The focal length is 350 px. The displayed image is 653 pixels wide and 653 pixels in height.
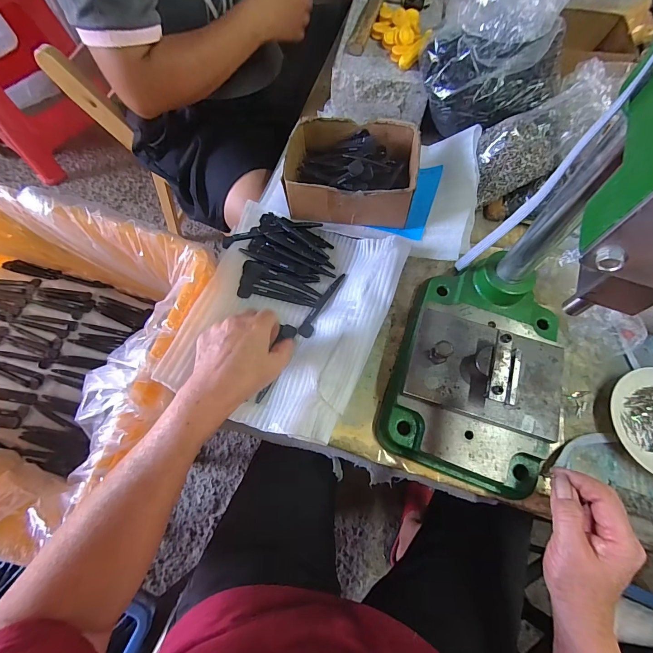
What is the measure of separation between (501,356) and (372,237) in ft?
0.712

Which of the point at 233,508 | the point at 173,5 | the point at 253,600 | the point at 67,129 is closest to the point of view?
the point at 253,600

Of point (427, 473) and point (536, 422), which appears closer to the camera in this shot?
point (536, 422)

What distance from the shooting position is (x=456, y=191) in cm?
45.3

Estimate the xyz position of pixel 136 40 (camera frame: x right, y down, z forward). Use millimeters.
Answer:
(-246, -371, 453)

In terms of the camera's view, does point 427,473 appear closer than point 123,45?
Yes

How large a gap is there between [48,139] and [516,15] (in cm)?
126.7

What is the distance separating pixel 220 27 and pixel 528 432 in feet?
2.068

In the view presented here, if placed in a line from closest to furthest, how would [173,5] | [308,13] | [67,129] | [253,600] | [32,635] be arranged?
[32,635] → [253,600] → [173,5] → [308,13] → [67,129]

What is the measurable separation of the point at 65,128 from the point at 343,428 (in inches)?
52.36

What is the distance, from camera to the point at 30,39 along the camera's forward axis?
1.050m

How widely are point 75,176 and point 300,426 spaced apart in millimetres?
1257

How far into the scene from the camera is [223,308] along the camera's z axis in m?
0.413

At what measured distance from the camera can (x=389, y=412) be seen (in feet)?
1.183

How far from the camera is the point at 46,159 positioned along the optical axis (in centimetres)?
106.3

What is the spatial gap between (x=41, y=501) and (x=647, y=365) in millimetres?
665

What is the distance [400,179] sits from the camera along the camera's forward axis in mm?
465

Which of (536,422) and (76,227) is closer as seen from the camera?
(536,422)

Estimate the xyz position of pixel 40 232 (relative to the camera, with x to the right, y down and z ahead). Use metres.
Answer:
(-0.384, -0.127, 0.470)

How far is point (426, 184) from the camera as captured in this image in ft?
1.585

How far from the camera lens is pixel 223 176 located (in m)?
0.636

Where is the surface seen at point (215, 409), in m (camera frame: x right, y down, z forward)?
(-0.091, 0.069, 0.287)

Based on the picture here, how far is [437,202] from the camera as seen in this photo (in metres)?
0.464
